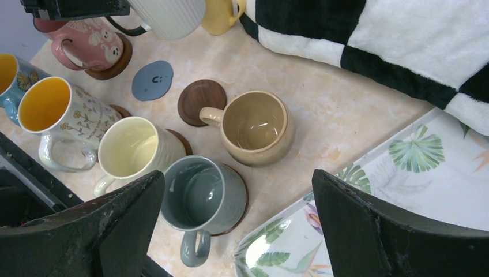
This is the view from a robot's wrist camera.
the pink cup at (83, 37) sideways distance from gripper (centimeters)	left by 27
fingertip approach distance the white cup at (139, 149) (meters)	0.18
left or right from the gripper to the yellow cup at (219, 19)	left
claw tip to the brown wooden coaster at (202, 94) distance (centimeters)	32
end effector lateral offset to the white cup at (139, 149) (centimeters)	left by 17
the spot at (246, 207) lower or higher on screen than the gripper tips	lower
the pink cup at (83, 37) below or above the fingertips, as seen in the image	above
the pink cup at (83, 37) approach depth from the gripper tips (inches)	13
